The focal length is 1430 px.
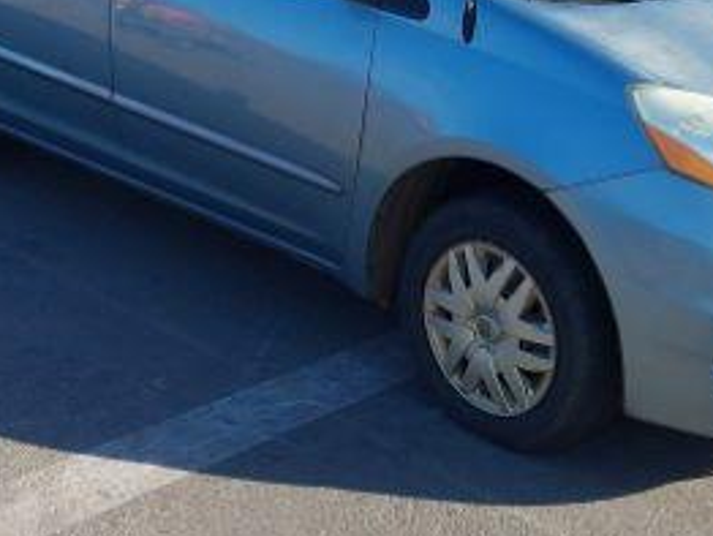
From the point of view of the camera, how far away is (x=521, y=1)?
11.9 feet

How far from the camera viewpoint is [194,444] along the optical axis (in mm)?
3811

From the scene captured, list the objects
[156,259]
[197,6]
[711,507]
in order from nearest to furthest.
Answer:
[711,507], [197,6], [156,259]

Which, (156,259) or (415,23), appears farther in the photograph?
(156,259)

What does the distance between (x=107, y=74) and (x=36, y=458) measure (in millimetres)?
1429

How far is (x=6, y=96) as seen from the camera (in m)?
5.24

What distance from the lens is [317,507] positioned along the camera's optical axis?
355 cm

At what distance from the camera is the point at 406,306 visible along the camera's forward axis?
3.94 metres

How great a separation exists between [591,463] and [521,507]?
291 millimetres

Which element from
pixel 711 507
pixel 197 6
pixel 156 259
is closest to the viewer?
pixel 711 507

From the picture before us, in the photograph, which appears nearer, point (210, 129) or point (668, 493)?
point (668, 493)

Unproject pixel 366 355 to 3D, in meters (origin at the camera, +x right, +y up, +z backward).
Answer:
(0.03, -0.26, -4.34)

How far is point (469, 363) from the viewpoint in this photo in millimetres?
3793

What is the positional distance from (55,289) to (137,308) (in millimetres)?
334

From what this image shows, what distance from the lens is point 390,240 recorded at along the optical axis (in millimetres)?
3963

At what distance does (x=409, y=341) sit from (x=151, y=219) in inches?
68.1

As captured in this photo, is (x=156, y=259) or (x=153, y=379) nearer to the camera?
(x=153, y=379)

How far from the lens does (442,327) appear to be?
3.85 metres

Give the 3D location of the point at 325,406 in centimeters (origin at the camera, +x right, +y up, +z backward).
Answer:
(-8, -38, -402)

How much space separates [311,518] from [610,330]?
0.85 meters

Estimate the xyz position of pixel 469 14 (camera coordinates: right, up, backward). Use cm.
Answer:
(29, 65, -362)

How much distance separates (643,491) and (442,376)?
2.05ft

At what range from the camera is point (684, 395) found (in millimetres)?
3347
